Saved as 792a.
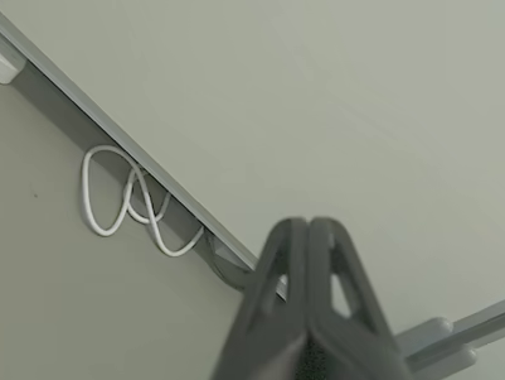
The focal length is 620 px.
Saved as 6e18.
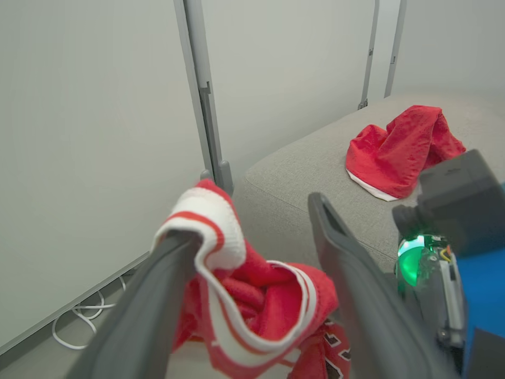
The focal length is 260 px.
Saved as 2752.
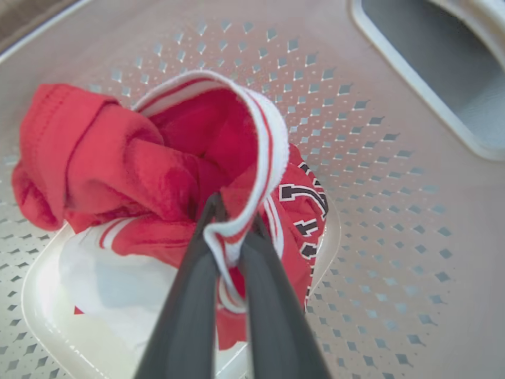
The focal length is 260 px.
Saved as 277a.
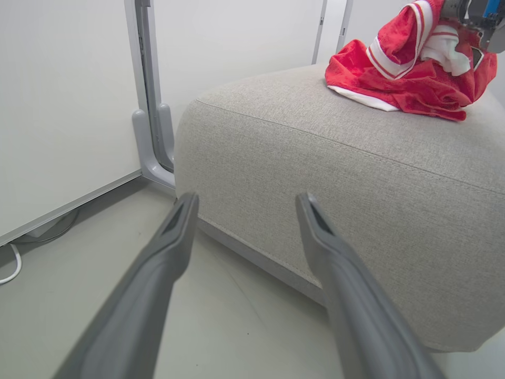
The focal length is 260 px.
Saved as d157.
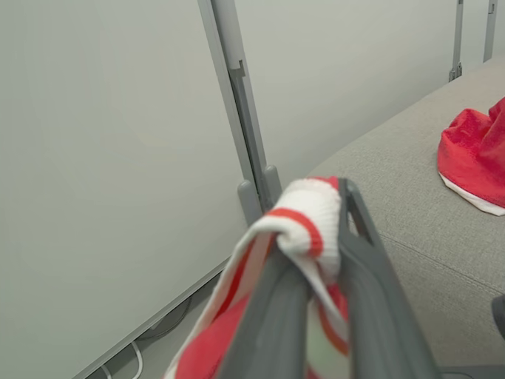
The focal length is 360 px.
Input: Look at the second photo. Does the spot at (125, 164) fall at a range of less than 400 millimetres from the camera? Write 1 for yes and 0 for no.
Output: 0
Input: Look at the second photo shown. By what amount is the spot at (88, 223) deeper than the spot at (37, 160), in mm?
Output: Around 116 millimetres deeper.
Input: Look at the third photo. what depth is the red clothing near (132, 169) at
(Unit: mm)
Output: It's roughly 97 millimetres from the lens.
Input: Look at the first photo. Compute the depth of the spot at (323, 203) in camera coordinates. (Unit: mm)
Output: Close to 832 millimetres.
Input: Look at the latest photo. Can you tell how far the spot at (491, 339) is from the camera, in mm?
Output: I'd estimate 345 millimetres.
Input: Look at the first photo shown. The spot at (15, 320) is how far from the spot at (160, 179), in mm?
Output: They're about 274 millimetres apart.
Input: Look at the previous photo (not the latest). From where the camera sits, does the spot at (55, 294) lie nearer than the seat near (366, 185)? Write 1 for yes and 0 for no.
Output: 0
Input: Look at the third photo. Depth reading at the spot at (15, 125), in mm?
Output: Around 98 millimetres.
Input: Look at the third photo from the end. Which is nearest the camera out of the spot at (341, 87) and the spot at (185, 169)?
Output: The spot at (185, 169) is closer.
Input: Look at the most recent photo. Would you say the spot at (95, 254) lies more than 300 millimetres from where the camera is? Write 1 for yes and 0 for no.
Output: 1
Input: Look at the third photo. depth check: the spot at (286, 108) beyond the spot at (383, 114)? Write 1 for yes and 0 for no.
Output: 1
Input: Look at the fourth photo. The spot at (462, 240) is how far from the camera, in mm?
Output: Somewhere near 253 millimetres.
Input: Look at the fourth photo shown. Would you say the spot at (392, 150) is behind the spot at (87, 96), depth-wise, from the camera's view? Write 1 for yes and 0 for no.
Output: 0
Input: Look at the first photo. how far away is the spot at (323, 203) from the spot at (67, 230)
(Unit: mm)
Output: About 327 millimetres.
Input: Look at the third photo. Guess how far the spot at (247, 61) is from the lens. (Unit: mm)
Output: Its depth is about 148 millimetres.
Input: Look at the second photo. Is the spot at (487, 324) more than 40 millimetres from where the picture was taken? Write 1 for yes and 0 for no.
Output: 1
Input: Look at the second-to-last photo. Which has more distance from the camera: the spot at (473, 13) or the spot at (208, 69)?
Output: I think the spot at (208, 69).
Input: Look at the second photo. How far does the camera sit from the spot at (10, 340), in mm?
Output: 589 millimetres or so.
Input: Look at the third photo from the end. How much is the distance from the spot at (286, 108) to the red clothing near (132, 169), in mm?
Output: Around 119 millimetres.
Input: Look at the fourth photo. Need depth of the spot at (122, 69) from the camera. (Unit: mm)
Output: Maybe 570 millimetres.
